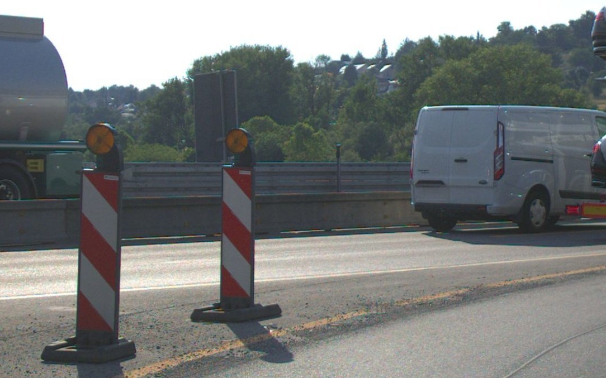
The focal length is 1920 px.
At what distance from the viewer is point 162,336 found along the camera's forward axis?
1385 centimetres

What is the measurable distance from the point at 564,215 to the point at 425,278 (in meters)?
10.4

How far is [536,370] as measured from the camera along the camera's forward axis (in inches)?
481

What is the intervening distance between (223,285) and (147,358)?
243 inches

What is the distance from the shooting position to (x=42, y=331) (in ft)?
46.4

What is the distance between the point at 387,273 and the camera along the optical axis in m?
20.3

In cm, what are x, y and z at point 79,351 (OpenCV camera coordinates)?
(-143, 103, 1227)

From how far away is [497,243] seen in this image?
87.5 feet

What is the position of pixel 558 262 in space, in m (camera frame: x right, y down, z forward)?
(3.01, 0.87, 22.59)

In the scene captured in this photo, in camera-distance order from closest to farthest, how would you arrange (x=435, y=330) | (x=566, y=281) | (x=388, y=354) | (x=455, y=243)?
(x=388, y=354)
(x=435, y=330)
(x=566, y=281)
(x=455, y=243)

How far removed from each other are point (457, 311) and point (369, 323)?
1319 mm

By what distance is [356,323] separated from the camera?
49.3 feet

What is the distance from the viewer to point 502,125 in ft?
94.2

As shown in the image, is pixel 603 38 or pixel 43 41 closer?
pixel 603 38

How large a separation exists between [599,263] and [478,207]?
6.19 m

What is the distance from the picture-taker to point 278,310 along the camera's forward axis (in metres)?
15.1

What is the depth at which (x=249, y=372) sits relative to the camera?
11.9 m

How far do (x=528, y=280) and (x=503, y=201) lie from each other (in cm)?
886

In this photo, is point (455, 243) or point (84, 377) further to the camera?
point (455, 243)

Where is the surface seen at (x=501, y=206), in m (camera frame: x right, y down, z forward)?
(2.97, 0.27, 28.64)

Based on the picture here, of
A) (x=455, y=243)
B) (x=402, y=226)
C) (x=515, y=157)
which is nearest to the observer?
(x=455, y=243)

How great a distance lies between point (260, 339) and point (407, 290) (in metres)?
4.63
